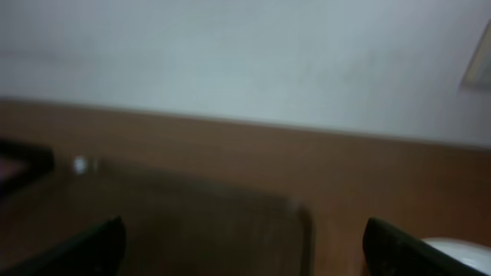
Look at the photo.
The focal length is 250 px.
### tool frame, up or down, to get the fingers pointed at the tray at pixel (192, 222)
down

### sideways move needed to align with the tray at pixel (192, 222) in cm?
7.0cm left

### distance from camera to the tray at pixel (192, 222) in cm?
33.2cm

